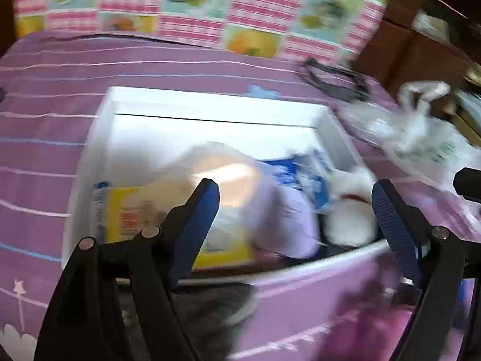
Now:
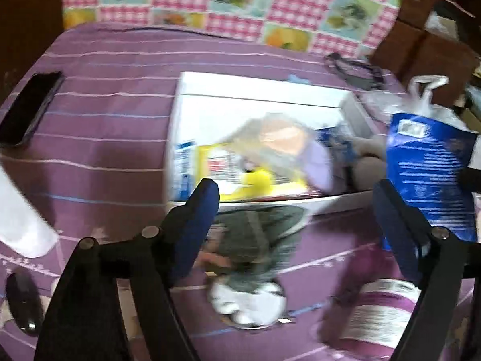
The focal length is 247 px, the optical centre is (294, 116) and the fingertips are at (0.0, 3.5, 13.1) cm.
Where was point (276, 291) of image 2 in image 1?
out of view
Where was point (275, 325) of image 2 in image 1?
out of view
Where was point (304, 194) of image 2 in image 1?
[252, 266]
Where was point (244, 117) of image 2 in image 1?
[186, 144]
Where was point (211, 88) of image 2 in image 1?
[148, 106]
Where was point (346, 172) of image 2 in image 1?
[318, 224]
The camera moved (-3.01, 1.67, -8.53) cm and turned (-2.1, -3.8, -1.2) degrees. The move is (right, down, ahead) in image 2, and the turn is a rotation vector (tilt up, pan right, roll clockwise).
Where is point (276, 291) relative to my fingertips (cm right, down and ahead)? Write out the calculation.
Match in image 1: out of view, so can't triangulate
Estimated depth ≈ 16.5 cm
Right of the camera ≈ -1.5 cm
Down from the camera ≈ 14.3 cm
From the fingertips = (right, down, depth) - fingertips = (-1.5, 14.3, 16.5) - (0.0, 3.5, 13.1) = (-1.5, 10.8, 3.4) cm
Between the fingers? no
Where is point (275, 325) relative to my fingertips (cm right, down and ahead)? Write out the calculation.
Match in image 1: out of view, so can't triangulate
Estimated depth ≈ 14.5 cm
Right of the camera ≈ -1.5 cm
Down from the camera ≈ 16.7 cm
From the fingertips = (right, down, depth) - fingertips = (-1.5, 16.7, 14.5) - (0.0, 3.5, 13.1) = (-1.5, 13.2, 1.4) cm
Between the fingers? no
